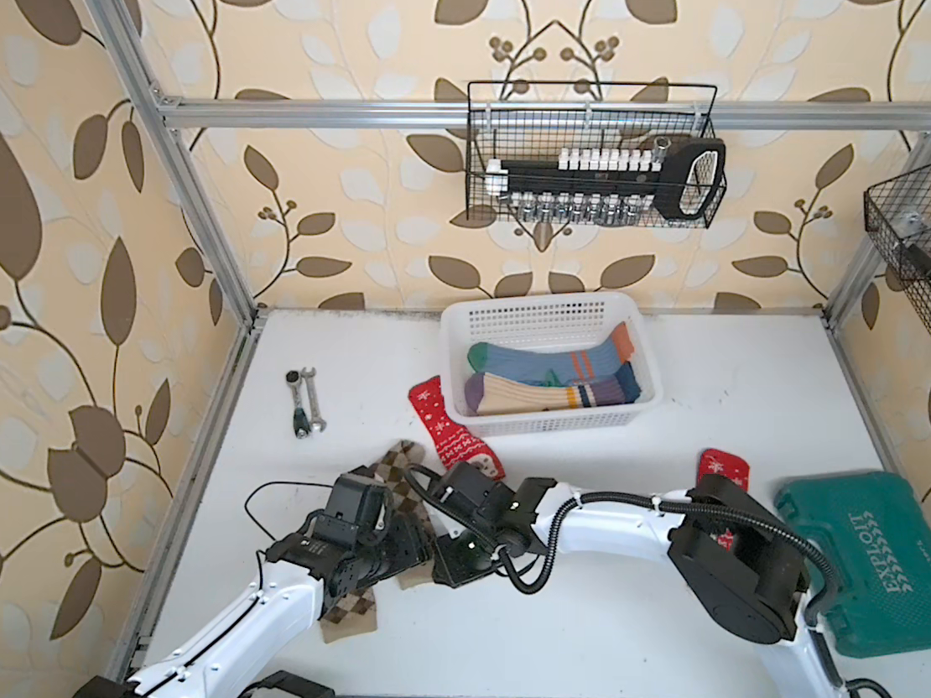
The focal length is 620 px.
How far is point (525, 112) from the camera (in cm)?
91.9
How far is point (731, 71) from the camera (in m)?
0.899
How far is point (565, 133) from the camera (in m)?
0.945
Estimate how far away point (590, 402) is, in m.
1.063
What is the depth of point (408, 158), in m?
1.011
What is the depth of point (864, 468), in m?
1.009
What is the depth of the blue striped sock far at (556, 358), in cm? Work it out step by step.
Actual size ~ 28.2 cm
Edge pixels: (478, 369), (635, 347)
Apparent size = sqrt((635 - 478)**2 + (369 - 347)**2) = 159 px
Distance = focal length * actual size / apparent size = 620 * 28.2 / 159 = 110.0 cm
